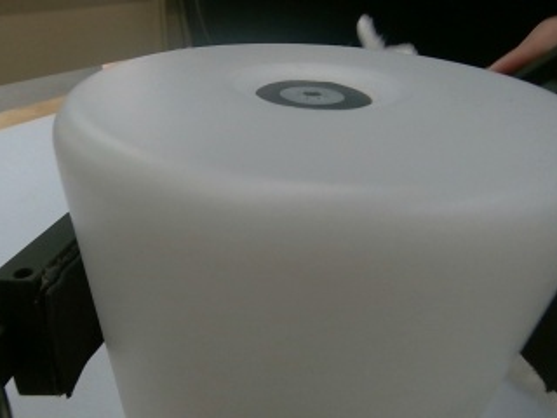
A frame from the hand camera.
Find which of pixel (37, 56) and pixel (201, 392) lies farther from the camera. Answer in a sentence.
Between pixel (37, 56) and pixel (201, 392), the greater distance from the camera belongs to pixel (37, 56).
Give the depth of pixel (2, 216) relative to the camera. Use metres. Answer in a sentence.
In camera coordinates, pixel (2, 216) has a depth of 0.235 m.
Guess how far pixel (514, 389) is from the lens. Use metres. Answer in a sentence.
From where the picture was taken, pixel (514, 389) is about 0.175 m away.
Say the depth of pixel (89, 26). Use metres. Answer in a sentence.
From the viewpoint of this photo, pixel (89, 26) is 1.373 m away.
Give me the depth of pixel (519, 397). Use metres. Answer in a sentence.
The camera's distance to pixel (519, 397) comes out to 0.172 m.
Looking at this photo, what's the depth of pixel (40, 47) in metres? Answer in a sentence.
Along the camera's viewing axis, pixel (40, 47) is 1.282 m out.
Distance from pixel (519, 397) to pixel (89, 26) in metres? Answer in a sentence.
The Euclidean distance from pixel (89, 26) to pixel (519, 397) measures 1.647 m.
